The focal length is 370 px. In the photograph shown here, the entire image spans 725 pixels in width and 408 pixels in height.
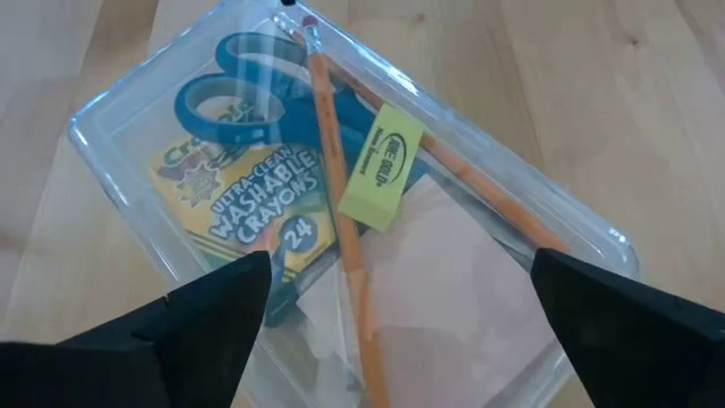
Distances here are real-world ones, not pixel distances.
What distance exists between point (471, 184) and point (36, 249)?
0.717 ft

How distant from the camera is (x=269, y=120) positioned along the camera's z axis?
180 millimetres

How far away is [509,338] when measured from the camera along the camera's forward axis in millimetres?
142

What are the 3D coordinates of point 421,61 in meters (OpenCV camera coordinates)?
(0.030, -0.076, 0.192)

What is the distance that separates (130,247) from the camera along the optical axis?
0.18 m

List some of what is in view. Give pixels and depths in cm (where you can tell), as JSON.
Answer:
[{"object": "crayon pack", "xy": [245, 215], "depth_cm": 16.8}, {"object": "yellow eraser", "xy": [381, 164]}]

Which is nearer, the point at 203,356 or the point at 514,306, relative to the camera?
the point at 203,356

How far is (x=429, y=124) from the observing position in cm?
17.8

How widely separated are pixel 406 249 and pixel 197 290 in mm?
97

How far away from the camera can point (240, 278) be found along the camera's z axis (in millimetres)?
86

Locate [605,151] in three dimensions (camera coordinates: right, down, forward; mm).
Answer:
(108, -25, 163)

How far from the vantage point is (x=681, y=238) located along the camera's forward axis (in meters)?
0.15

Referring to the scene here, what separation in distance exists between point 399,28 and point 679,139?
144mm

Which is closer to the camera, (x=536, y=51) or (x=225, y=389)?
(x=225, y=389)

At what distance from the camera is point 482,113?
6.98 inches

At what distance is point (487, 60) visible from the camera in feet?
0.61

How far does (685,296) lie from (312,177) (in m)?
0.16

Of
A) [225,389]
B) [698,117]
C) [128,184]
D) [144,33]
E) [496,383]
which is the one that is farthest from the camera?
[144,33]
